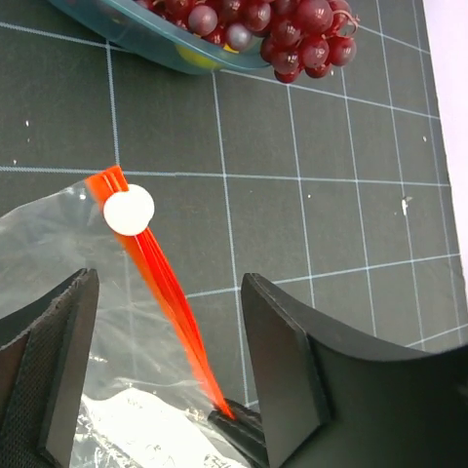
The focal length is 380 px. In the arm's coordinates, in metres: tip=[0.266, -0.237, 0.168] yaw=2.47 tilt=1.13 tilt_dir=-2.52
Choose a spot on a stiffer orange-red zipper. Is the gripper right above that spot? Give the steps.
Stiffer orange-red zipper: at (158, 277)
Spot straight below the gripper: (63, 293)
Offset right in the picture ≈ 0.005 m
Offset up in the picture ≈ 0.004 m
Picture right, in the arm's axes = (cos(yaw), sin(yaw)) = (cos(2.47), sin(2.47)) = (-0.783, 0.622)
Picture up, in the arm's axes = (-sin(yaw), cos(yaw)) = (-0.622, -0.783)
Move = offset right * picture right + offset up * picture up = 0.005 * (-0.783, 0.622) + 0.004 * (-0.622, -0.783) = (-0.006, 0.000) m
Target = tip + move = (0.266, -0.237) + (-0.006, 0.000) = (0.260, -0.237) m
Distance to move = sqrt((-0.006)^2 + 0.000^2) = 0.006 m
Lined up (within 0.02 m)? 0.006 < 0.02, so yes
